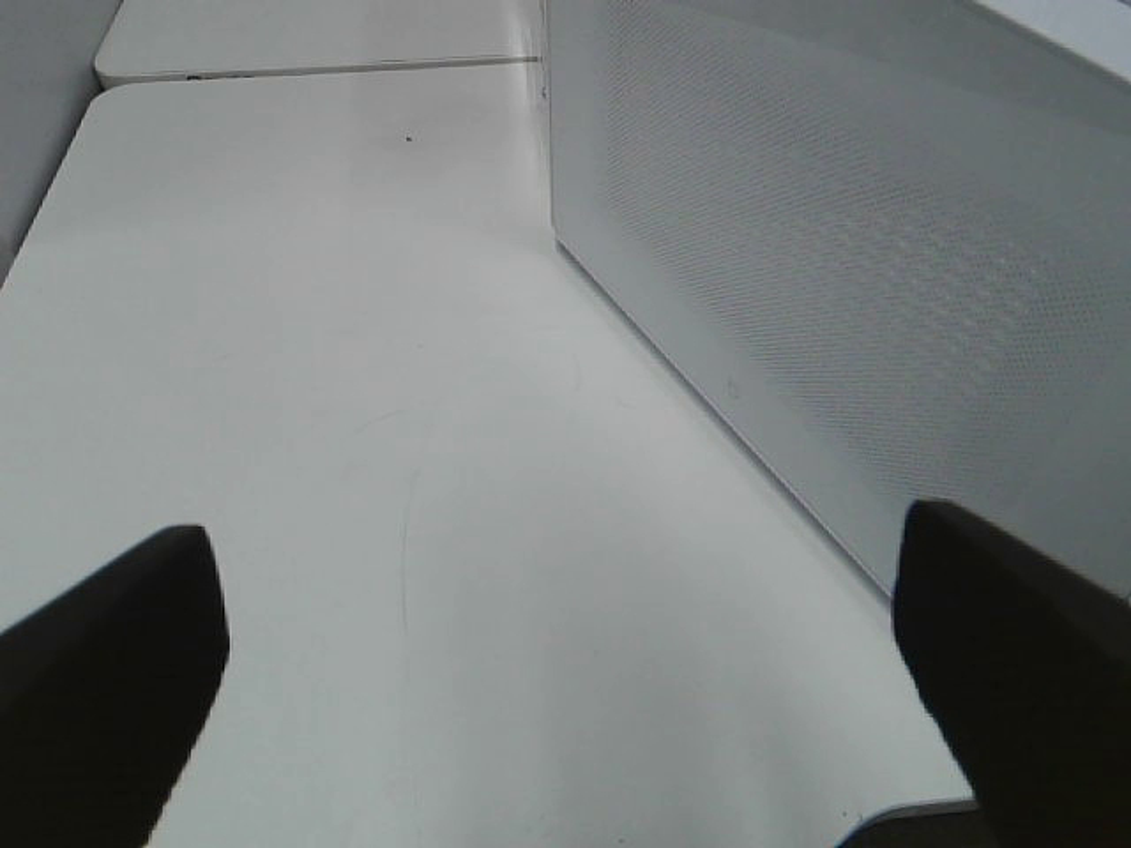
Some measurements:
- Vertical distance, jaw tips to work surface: 24.2 cm
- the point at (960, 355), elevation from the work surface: 14.2 cm
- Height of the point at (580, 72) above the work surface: 12.9 cm
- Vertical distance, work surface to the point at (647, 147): 12.0 cm
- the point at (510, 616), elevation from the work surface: 0.0 cm
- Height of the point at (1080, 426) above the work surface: 14.9 cm
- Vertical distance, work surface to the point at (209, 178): 0.0 cm
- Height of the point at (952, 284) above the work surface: 16.2 cm
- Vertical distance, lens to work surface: 35.5 cm
